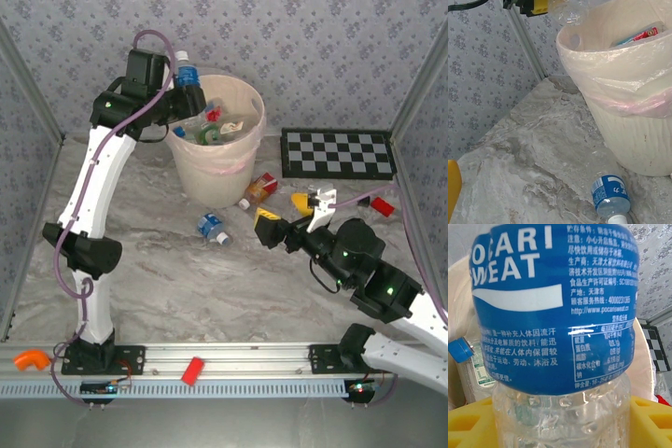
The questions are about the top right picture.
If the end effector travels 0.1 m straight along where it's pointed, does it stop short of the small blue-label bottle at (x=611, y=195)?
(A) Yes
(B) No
(A)
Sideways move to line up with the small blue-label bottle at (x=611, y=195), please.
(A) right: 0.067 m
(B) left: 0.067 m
(A)
